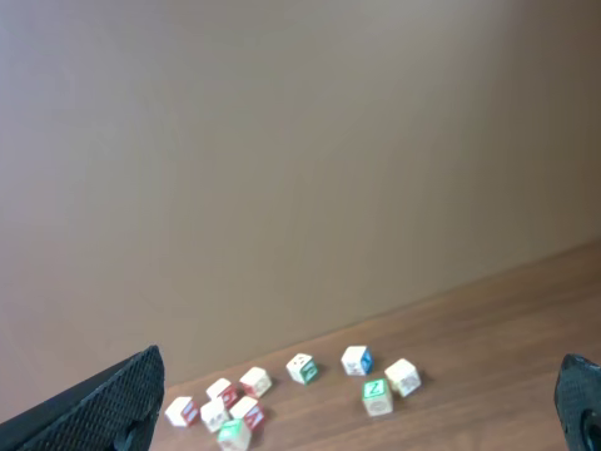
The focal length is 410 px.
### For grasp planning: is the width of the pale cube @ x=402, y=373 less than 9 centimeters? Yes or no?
Yes.

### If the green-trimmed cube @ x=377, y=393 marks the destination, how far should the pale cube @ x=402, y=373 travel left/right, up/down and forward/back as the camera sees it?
Left by 3.3 centimeters, down by 1.8 centimeters, back by 1.9 centimeters.

